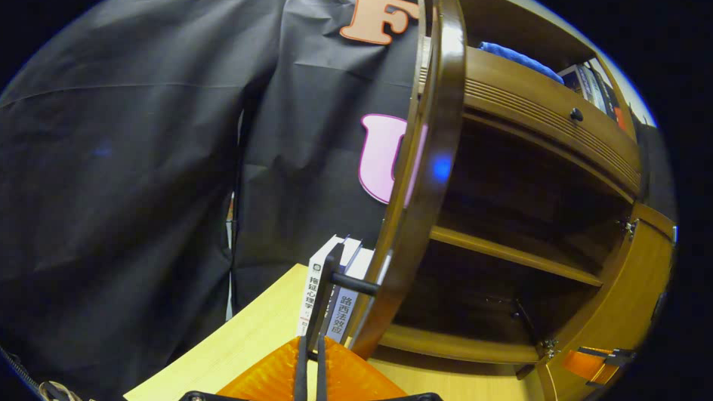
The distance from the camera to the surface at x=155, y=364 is 366 millimeters.
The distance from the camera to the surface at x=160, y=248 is 395 millimeters.
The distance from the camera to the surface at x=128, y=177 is 293 millimeters.
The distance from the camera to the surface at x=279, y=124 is 620 millimeters.
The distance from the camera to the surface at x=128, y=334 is 299 millimeters.
